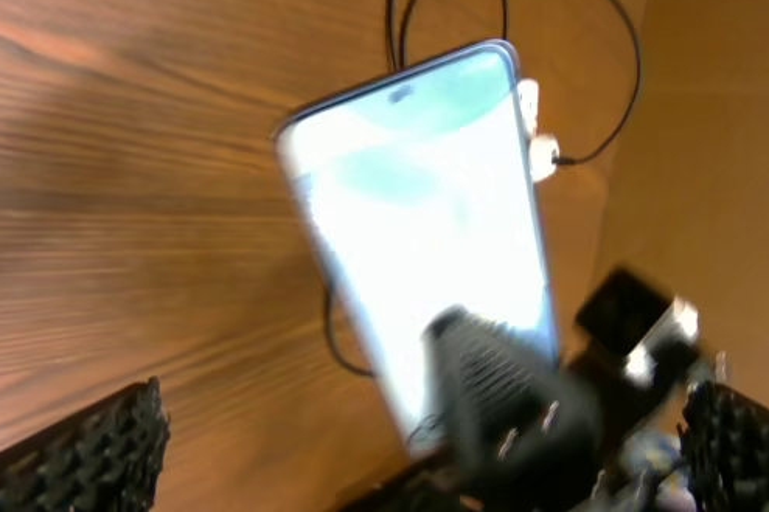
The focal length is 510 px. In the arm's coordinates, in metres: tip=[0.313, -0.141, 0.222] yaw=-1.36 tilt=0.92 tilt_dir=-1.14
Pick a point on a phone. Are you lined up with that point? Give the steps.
Phone: at (404, 152)
Spot straight below the gripper: (18, 218)
Error right in the image ≈ 0.054 m
Error up in the image ≈ 0.041 m
Image right, in the arm's axes = (cos(yaw), sin(yaw)) = (cos(-1.36), sin(-1.36)) = (0.209, -0.978)
Image up, in the arm's axes = (-sin(yaw), cos(yaw)) = (0.978, 0.209)
Move = error right × image right + error up × image up = 0.054 × (0.209, -0.978) + 0.041 × (0.978, 0.209) = (0.051, -0.044) m
Goal = tip + move = (0.313, -0.141) + (0.051, -0.044) = (0.364, -0.185) m
Length of the move = √(0.051² + (-0.044)²) = 0.067 m
Lined up (within 0.02 m)? 0.067 ≥ 0.02, so no
